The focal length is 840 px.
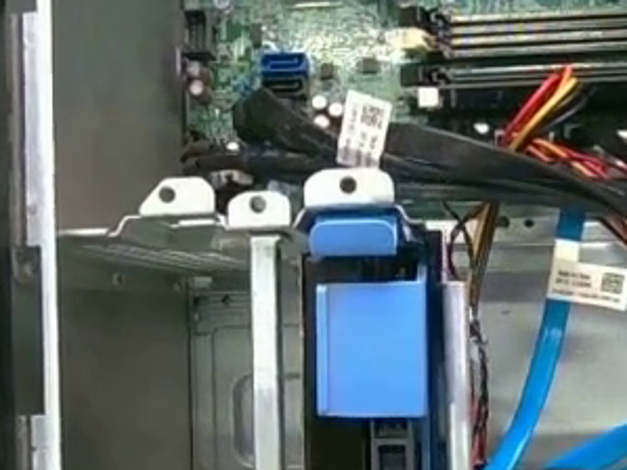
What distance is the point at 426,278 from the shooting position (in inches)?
6.42

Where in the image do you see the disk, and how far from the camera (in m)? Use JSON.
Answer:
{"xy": [372, 343], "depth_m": 0.159}

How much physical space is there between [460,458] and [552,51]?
0.175m

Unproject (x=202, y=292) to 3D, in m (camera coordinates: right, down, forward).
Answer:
(-0.042, 0.023, 0.323)

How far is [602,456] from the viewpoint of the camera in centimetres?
19.3

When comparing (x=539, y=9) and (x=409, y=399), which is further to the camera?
(x=539, y=9)

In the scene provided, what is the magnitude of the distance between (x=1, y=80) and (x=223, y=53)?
0.162 metres

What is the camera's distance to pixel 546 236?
304 mm

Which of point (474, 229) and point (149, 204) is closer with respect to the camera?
point (149, 204)

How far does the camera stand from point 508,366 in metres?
0.305

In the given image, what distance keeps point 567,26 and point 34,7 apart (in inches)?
7.57

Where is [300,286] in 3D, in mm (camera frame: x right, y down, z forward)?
(-2, 11, 167)

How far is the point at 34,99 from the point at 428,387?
0.306 ft

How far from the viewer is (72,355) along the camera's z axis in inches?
8.32

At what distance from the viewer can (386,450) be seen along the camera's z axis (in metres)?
0.163

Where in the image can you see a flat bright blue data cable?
[623,447]

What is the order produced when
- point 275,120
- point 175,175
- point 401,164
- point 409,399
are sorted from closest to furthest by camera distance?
1. point 409,399
2. point 401,164
3. point 275,120
4. point 175,175

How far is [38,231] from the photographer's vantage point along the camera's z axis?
161 millimetres

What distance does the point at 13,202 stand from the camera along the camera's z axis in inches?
6.33
